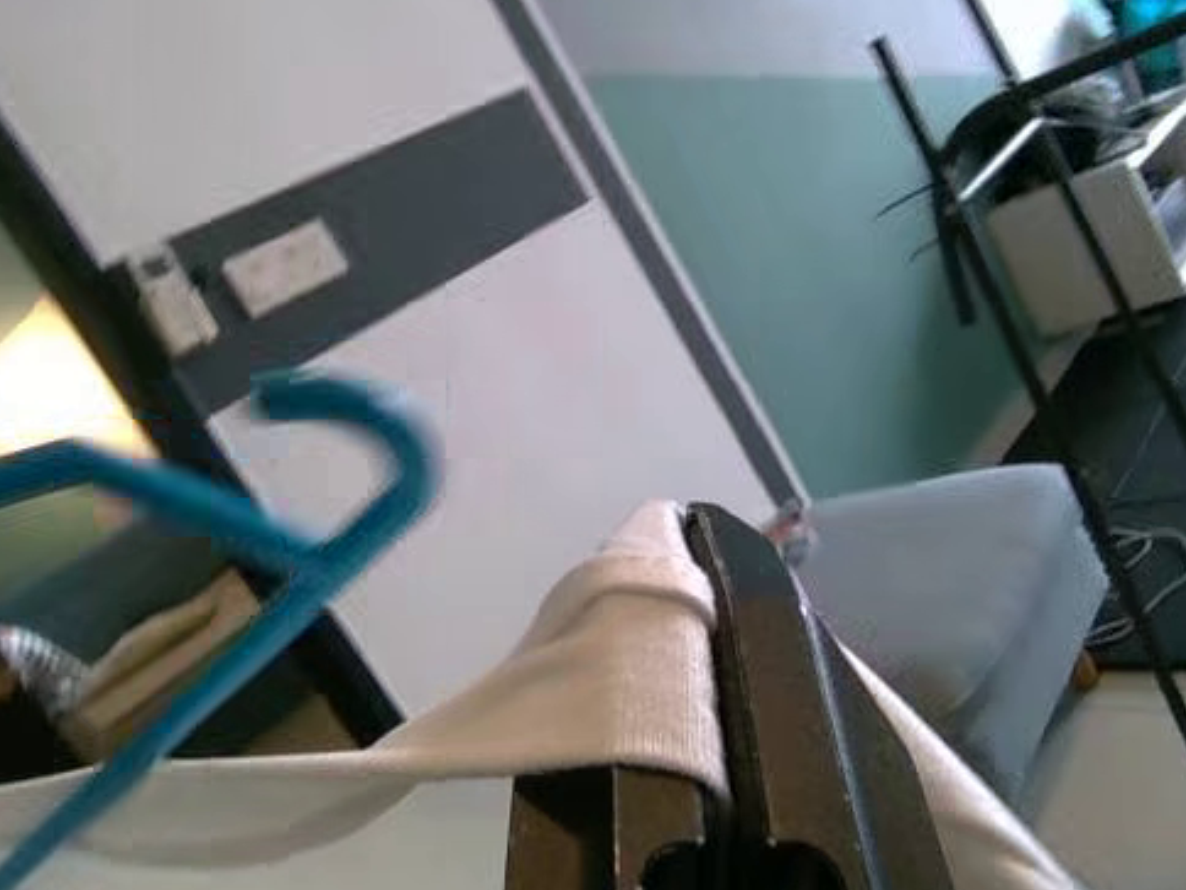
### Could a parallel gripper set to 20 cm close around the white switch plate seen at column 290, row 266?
yes

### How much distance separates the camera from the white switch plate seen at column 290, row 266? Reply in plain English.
Close to 122 cm.

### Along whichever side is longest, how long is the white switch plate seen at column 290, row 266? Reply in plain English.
I'd say 14 cm.

